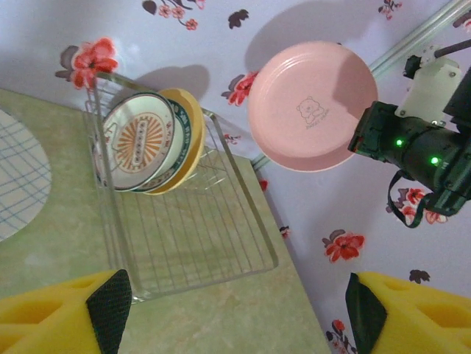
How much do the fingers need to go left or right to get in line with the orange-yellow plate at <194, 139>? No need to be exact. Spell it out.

Three inches to the left.

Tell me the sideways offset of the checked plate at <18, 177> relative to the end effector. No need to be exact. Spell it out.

Twelve inches to the left.

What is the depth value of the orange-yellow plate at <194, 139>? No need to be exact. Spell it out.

Nineteen inches.

